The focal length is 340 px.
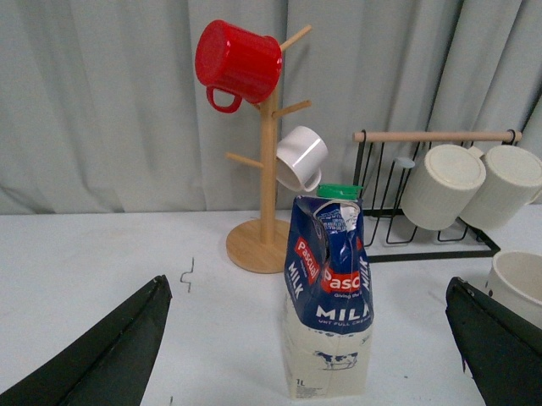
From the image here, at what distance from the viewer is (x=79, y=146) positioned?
511 millimetres

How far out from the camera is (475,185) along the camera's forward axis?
15.69 inches

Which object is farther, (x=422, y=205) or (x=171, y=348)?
(x=422, y=205)

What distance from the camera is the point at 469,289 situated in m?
0.091

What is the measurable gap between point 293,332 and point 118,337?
0.229 m

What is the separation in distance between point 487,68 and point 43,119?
636 mm

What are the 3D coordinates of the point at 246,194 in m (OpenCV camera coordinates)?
(-0.043, -0.024, 0.585)

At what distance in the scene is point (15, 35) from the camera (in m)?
0.414

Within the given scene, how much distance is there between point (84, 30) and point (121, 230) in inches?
11.68

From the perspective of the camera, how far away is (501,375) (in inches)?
3.10

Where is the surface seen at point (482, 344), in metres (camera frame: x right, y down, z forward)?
(0.053, 0.034, 0.084)

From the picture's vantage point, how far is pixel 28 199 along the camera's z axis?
0.567m

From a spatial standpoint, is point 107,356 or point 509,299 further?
point 509,299

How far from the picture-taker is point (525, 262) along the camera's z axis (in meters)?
0.389

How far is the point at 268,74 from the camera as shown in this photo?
1.149 feet

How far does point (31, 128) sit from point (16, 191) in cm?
13.8

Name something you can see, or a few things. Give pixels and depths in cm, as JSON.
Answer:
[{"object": "milk", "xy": [329, 296], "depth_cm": 23.5}]
